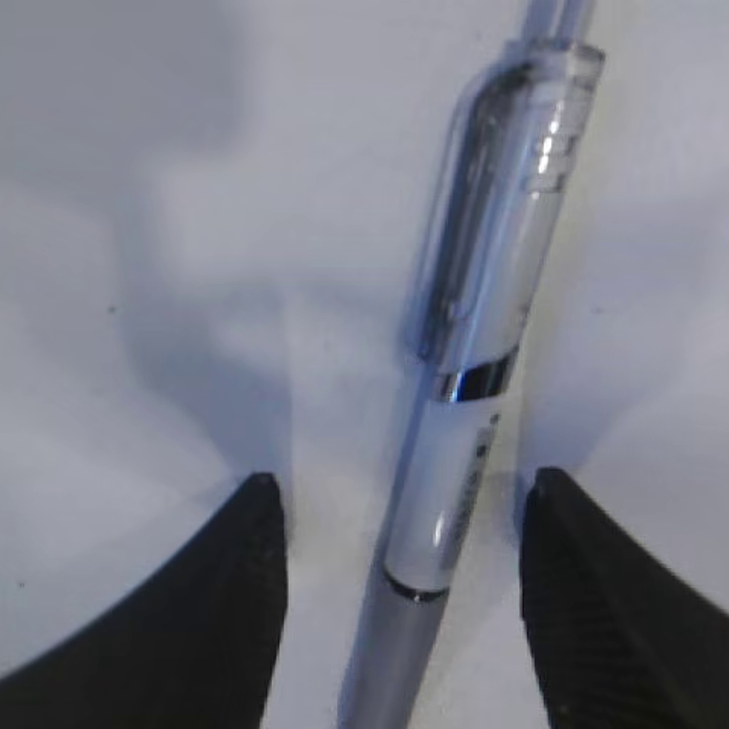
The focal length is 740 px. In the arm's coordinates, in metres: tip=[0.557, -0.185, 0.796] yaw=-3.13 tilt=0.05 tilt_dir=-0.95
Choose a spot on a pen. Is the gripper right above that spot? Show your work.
Pen: pixel (530, 110)
Spot straight below the gripper: (400, 491)
Error right in the image ≈ 0.018 m
Error up in the image ≈ 0.060 m
Image right, in the arm's axes = (cos(yaw), sin(yaw)) = (cos(-3.13), sin(-3.13)) = (-1.000, -0.012)
Image up, in the arm's axes = (-sin(yaw), cos(yaw)) = (0.012, -1.000)
Move = error right · image right + error up · image up = 0.018 · (-1.000, -0.012) + 0.060 · (0.012, -1.000) = (-0.017, -0.060) m
New position = tip + move = (0.557, -0.185) + (-0.017, -0.060) = (0.540, -0.245) m
Distance to move = √((-0.017)² + (-0.060)²) = 0.062 m
Lined up (within 0.02 m)? 0.062 ≥ 0.02, so no
